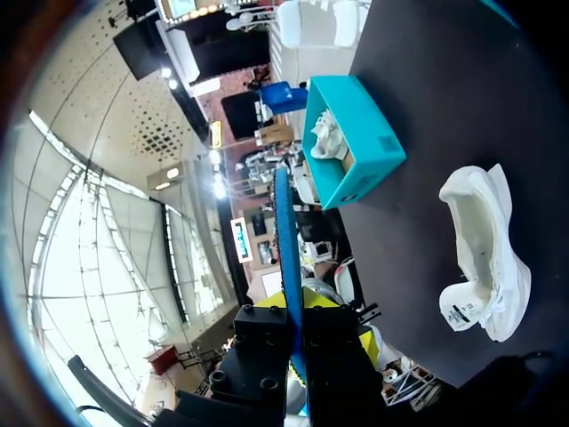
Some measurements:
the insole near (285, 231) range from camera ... 0.3ft.
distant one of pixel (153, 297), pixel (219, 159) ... Pixel (219, 159).
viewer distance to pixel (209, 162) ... 20.2ft.
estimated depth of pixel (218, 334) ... 17.3ft.
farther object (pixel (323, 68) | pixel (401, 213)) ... Pixel (323, 68).
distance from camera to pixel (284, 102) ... 8.6ft.
